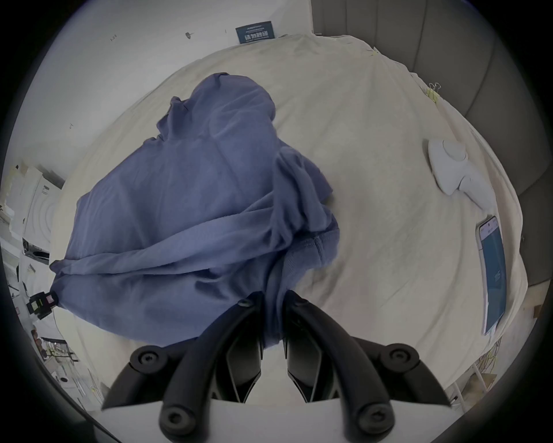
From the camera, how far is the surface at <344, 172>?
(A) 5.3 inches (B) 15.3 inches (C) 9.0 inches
(A) 5.3 inches
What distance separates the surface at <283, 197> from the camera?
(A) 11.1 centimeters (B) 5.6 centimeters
(A) 11.1 centimeters
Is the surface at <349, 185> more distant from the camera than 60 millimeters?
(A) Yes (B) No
(A) Yes
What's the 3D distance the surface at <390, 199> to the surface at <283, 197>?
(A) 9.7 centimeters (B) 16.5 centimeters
(A) 9.7 centimeters
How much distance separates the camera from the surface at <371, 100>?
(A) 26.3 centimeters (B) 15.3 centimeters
(B) 15.3 centimeters
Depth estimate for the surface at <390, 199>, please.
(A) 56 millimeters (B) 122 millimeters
(B) 122 millimeters
